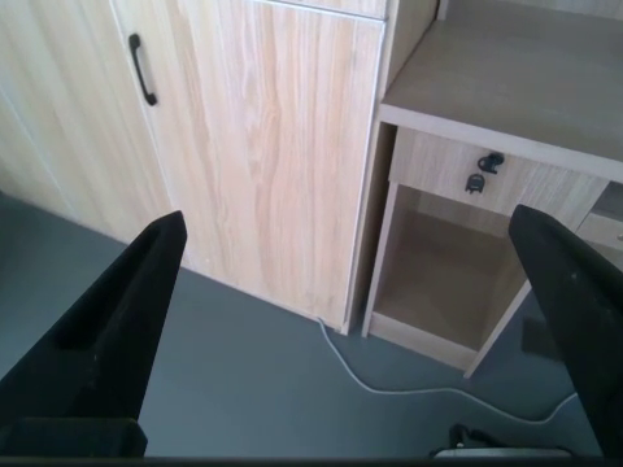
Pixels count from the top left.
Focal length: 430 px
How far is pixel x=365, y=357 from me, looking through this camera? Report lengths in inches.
44.7 inches
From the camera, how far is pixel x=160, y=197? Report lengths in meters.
1.066 meters
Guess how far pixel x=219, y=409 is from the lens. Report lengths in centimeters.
105.5 centimeters
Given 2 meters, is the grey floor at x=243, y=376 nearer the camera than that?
yes
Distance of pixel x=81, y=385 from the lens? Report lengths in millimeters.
74 millimeters
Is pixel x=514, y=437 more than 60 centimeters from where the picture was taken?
yes
